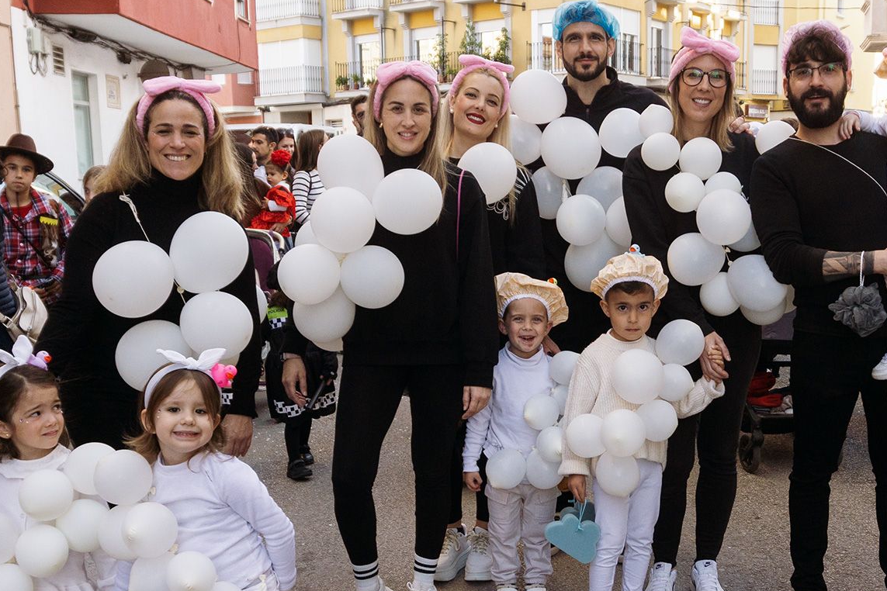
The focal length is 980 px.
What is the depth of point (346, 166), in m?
3.410
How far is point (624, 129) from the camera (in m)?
3.992
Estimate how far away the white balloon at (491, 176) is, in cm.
370.5
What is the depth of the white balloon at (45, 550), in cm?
261.7
